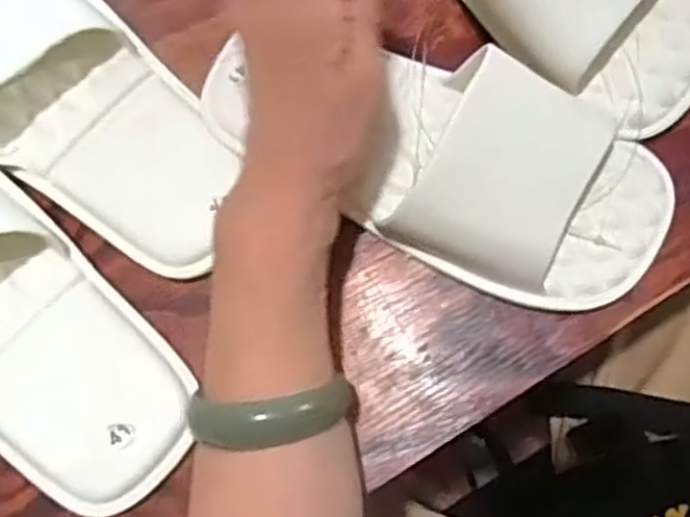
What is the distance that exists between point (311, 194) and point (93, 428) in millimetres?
149

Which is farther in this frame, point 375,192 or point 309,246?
point 375,192

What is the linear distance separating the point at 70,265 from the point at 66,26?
0.113m

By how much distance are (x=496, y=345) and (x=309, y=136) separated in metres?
0.139

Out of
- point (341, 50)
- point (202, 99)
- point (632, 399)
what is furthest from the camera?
point (632, 399)

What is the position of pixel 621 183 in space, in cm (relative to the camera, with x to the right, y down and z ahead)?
(13.8, -3.7, 37.3)

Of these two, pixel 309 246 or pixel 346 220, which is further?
pixel 346 220

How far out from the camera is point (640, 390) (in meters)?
0.512

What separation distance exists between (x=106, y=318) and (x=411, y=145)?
0.543 feet

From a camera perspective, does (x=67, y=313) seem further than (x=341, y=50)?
Yes

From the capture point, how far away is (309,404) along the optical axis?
1.115 feet

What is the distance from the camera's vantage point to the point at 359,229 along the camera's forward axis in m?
0.395

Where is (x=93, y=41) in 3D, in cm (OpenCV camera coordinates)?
(-12.5, -11.1, 41.1)

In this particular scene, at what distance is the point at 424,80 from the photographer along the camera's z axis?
1.288 feet

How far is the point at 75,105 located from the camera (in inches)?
16.14

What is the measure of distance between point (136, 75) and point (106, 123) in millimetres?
29

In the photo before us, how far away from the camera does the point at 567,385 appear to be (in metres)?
0.558

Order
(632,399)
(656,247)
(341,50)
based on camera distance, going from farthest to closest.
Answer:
1. (632,399)
2. (656,247)
3. (341,50)

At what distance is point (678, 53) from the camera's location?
14.73 inches

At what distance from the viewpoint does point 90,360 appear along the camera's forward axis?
38.6 centimetres

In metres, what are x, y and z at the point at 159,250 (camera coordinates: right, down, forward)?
(-0.087, -0.005, 0.395)

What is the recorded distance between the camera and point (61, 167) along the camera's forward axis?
0.409m

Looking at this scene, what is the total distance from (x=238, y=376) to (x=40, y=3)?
202 mm
